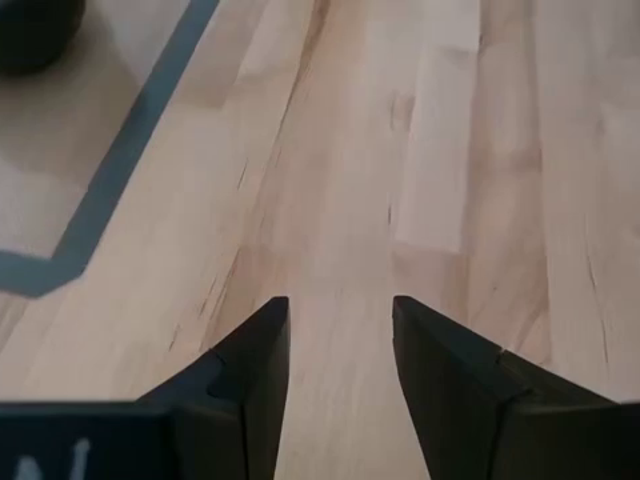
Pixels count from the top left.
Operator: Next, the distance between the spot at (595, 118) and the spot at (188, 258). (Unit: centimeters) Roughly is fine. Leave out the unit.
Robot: 31
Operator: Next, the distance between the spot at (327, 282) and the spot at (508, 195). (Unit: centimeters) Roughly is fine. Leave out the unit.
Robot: 14
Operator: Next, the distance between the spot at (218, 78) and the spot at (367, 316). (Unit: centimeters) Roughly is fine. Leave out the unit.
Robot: 22
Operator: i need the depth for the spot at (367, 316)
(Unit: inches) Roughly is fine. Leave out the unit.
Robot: 10
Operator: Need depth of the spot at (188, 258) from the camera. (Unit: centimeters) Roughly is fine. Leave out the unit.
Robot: 26
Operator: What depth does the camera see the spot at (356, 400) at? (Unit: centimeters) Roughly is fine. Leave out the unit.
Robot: 22
